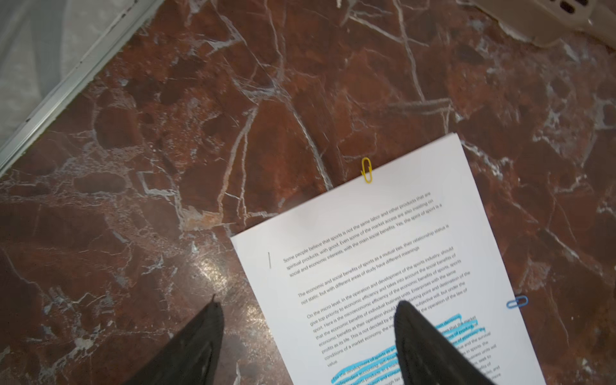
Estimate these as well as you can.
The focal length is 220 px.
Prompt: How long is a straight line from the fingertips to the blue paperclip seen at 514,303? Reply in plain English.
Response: The straight-line distance between the gripper tips and the blue paperclip seen at 514,303 is 22 cm.

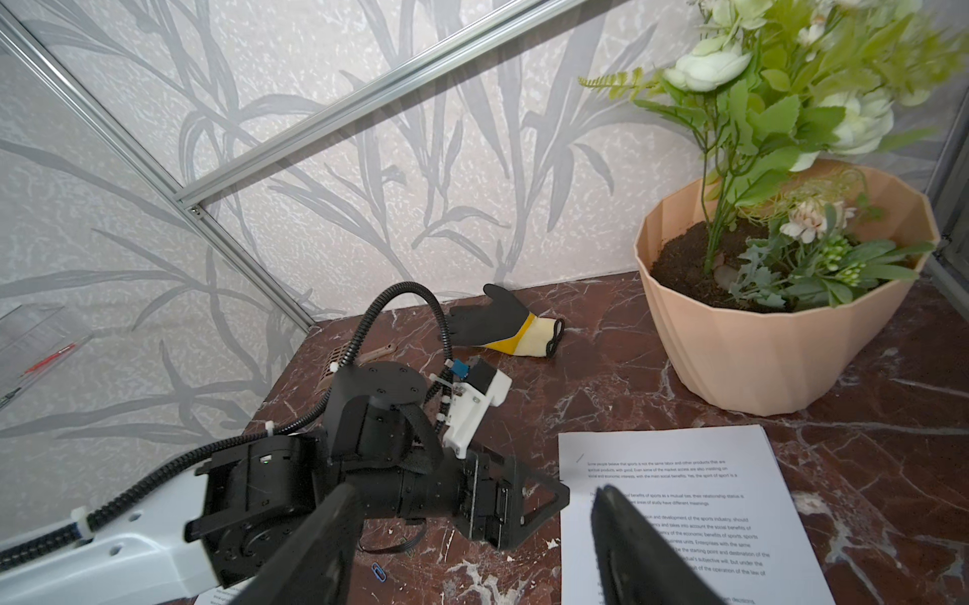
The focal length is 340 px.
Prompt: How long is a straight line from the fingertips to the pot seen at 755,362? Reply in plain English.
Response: The straight-line distance between the gripper tips and the pot seen at 755,362 is 31 cm.

